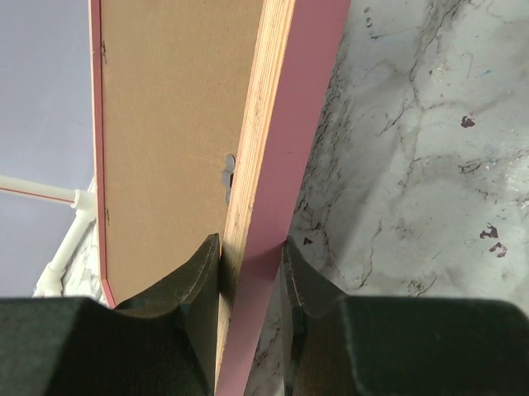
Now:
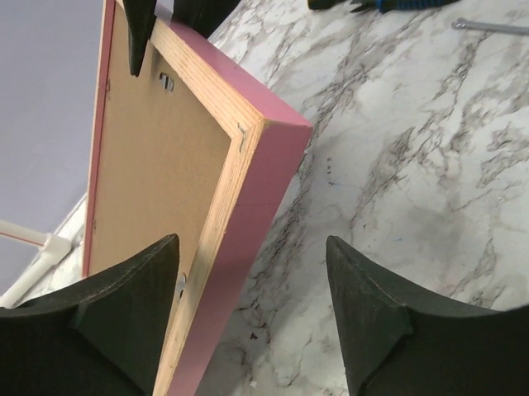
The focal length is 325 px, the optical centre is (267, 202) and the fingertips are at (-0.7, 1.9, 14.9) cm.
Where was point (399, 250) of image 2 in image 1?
[489, 86]
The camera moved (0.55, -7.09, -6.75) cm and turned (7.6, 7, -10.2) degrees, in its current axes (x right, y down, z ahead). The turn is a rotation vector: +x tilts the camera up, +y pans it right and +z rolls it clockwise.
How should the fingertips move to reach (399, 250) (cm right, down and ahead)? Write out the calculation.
Match in image 1: (489, 86)
Lens distortion: small
With the camera's turn undone = (489, 86) rotated by (-7.6, -7, 10.2) degrees = (441, 172)
Shift in y = 172 - 250 = -78 px
Pixels from centre = 172 - 202 = -30 px
Depth = (focal length × move down - pixels from centre × move ahead) / shift = (325 × (-7.09) - (-30) × (-6.75)) / (-78) = (-2304.25 - 202.5) / (-78) = -2506.75 / (-78) = 32.1 cm
Right of the camera ≈ 13.2 cm
Down from the camera ≈ 4.8 cm
From the fingertips = (right, down, depth) - fingertips = (13.2, 4.8, 32.1) - (-0.7, 1.9, 14.9) = (13.9, 2.9, 17.2) cm
Between the fingers? no
